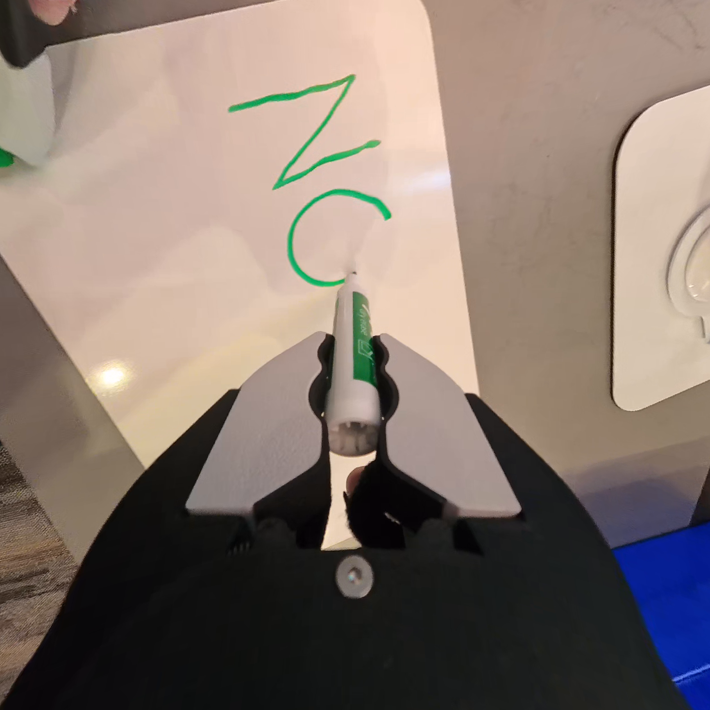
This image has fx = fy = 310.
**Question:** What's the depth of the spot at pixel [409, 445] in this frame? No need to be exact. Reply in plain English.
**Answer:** That's 8 cm.

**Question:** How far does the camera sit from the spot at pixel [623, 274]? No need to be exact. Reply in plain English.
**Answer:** Roughly 23 cm from the viewpoint.

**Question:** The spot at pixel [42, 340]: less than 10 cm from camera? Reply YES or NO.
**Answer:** NO.

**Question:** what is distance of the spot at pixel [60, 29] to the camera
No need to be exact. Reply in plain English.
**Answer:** Roughly 13 cm.

